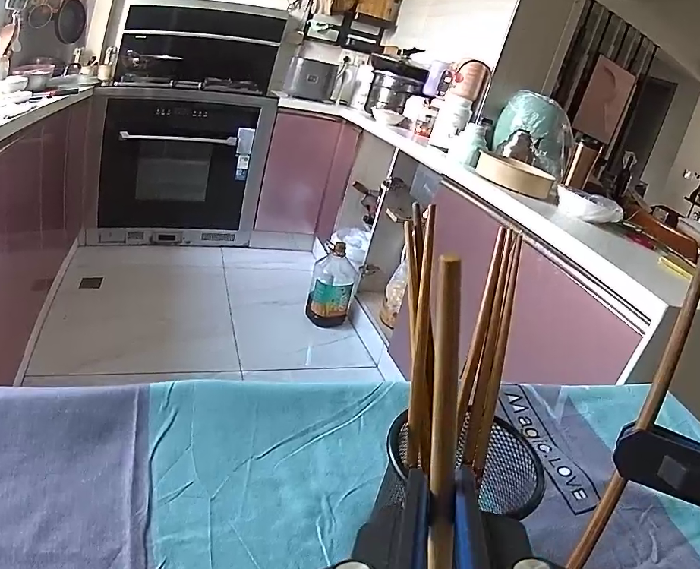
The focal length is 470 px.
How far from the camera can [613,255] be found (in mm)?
809

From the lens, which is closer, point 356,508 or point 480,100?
point 356,508

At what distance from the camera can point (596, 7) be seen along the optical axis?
2.773 metres

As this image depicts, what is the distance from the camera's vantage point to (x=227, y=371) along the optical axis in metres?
1.518

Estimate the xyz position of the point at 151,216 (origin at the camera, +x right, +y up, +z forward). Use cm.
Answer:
(-98.4, 35.8, 215.3)

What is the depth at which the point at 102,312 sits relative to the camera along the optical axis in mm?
1654

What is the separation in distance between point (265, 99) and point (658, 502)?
7.046 feet

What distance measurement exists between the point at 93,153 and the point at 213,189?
644mm

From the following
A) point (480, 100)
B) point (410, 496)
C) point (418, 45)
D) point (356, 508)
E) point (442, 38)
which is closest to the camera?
point (410, 496)

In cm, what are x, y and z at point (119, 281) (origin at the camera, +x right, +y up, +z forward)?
(-101.0, 4.9, 187.0)

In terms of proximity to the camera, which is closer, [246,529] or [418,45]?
[246,529]

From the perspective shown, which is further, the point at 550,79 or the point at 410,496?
the point at 550,79

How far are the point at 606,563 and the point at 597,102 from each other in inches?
148.39

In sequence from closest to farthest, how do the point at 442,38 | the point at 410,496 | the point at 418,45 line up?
the point at 410,496
the point at 442,38
the point at 418,45

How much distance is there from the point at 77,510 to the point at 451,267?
27.3cm

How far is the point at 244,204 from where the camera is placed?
2.288 meters

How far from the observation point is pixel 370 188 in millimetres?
1927

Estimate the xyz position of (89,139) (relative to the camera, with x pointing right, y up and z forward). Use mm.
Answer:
(-1216, 701, 1842)

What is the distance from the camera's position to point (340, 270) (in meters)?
1.818

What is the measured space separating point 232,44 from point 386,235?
1.429 metres

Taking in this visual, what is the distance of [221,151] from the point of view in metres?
2.116

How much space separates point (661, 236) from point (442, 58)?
124.7 cm

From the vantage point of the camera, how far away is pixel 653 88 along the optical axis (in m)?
3.316
